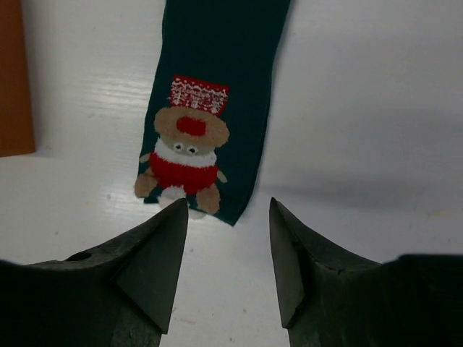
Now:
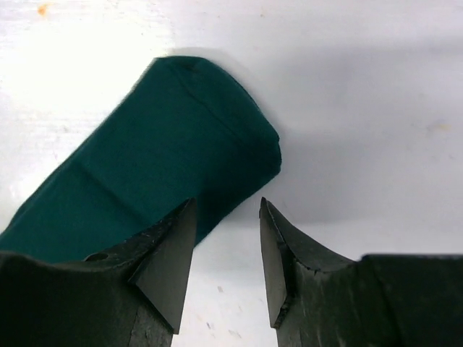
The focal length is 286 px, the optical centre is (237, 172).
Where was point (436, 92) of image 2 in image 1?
[436, 188]
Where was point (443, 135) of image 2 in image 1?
[442, 222]
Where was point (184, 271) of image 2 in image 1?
on the gripper
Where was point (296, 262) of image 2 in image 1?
on the gripper
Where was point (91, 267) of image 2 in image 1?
on the gripper
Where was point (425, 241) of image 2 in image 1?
hidden
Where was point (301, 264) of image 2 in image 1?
on the gripper
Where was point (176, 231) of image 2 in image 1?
on the gripper
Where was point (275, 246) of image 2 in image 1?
on the gripper
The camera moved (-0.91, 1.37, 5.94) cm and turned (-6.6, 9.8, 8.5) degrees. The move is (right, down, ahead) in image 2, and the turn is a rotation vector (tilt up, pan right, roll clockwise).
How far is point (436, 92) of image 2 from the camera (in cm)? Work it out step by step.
Same point in image 1: (436, 188)
Lens distortion: small
With the camera's turn undone = (436, 188) rotated by (6.6, -9.8, -8.5) degrees = (369, 132)
Shift in x = 369 - 436 = -67 px
Pixels from centre = 369 - 237 = 132 px
Depth = (focal length * move right - pixels from centre * move ahead) / shift = (286 * (-0.91) - 132 * 5.94) / (-67) = (-260.26 - 784.08) / (-67) = -1044.34 / (-67) = 15.6 cm
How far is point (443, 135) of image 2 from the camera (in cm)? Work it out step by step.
Same point in image 1: (442, 222)
Lens distortion: small
With the camera's turn undone = (442, 222) rotated by (6.6, -9.8, -8.5) degrees = (377, 161)
Shift in x = 377 - 443 = -66 px
Pixels from centre = 377 - 237 = 140 px
Depth = (focal length * move right - pixels from centre * move ahead) / shift = (286 * (-0.91) - 140 * 5.94) / (-66) = (-260.26 - 831.6) / (-66) = -1091.86 / (-66) = 16.5 cm
